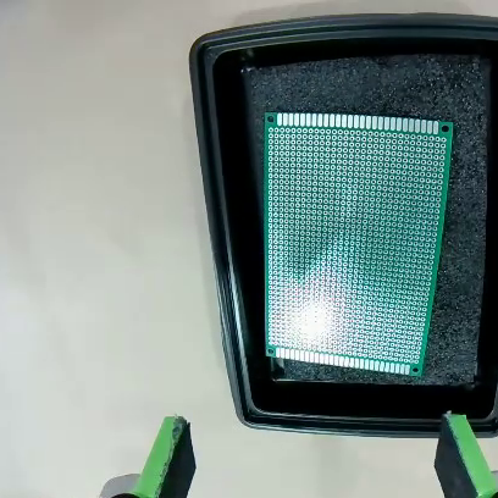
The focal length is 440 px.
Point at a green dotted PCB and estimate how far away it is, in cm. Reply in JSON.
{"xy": [355, 242], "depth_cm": 19.6}
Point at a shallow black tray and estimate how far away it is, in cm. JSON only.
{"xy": [223, 244], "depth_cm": 19.3}
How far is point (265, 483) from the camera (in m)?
0.284
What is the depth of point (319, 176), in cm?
18.7
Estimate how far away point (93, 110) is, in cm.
20.4
